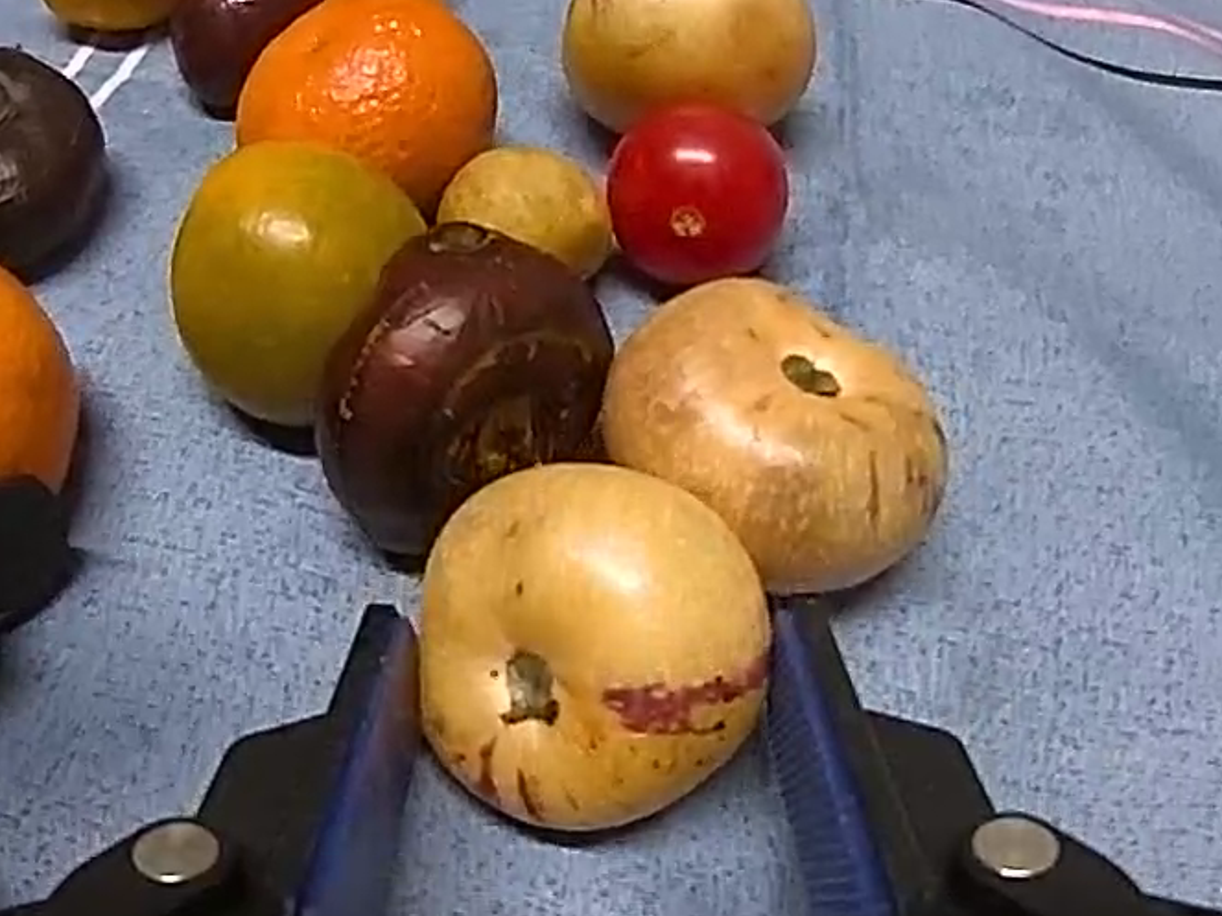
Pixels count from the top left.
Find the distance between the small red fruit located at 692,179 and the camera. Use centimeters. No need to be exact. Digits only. 17
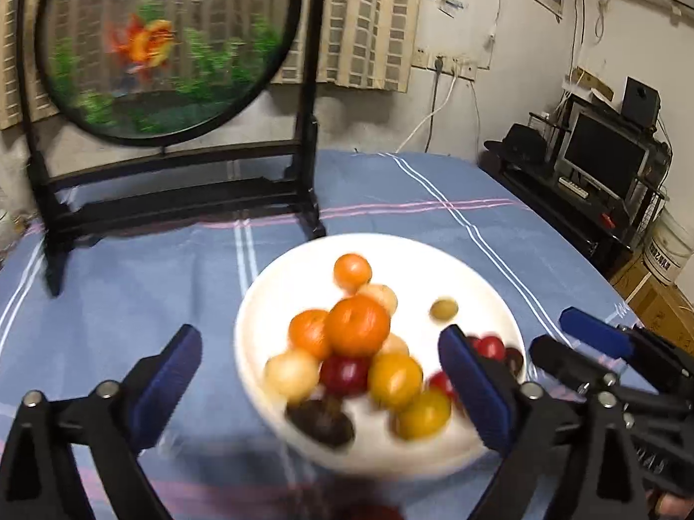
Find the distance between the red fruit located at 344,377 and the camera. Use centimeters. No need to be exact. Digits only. 19
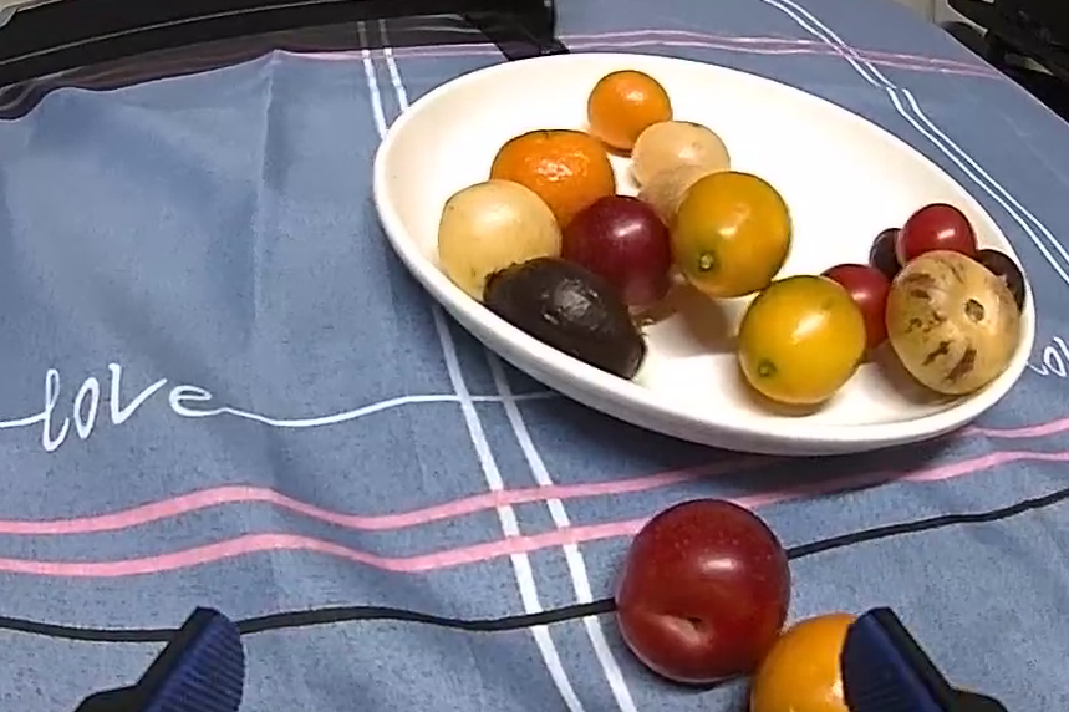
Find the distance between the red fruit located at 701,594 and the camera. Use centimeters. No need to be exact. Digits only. 16
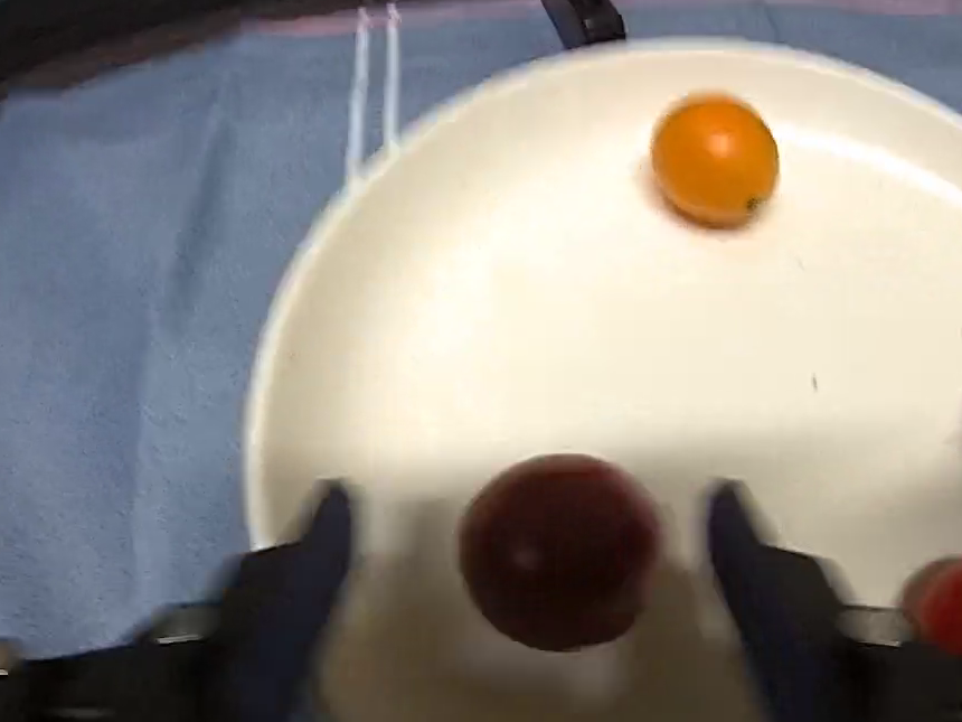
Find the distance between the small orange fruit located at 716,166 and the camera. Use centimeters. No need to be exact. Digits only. 18
